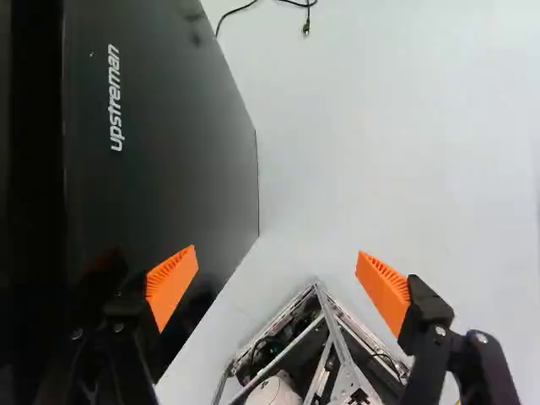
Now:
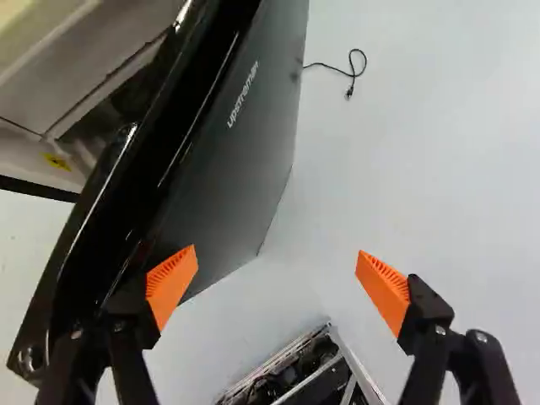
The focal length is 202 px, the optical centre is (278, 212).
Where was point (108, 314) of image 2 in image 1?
on the gripper
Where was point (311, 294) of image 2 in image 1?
[297, 259]
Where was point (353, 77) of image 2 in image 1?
[308, 7]
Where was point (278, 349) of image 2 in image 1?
[275, 313]
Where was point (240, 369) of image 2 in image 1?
[243, 335]
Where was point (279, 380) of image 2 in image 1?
[278, 339]
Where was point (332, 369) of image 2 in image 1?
[316, 329]
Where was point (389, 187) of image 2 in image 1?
[362, 136]
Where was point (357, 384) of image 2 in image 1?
[333, 343]
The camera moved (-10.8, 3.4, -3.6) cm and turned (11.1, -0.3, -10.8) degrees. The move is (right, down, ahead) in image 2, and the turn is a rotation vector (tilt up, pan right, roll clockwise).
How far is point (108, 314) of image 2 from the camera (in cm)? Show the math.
In image 1: it moves with the camera, so can't triangulate
Estimated depth ~ 10.5 cm
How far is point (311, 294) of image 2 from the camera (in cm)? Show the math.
In image 1: (297, 259)
Lens distortion: small
Corrected for the turn = (297, 259) rotated by (-11.1, 0.3, 10.8) degrees = (286, 306)
Parallax in x = 286 - 311 = -25 px
Pixels from centre = 286 - 278 = 8 px
Depth = (focal length * move right - pixels from centre * move ahead) / parallax = (202 * (-10.8) - 8 * (-3.6)) / (-25) = (-2181.6 - (-28.8)) / (-25) = -2152.8 / (-25) = 86.1 cm
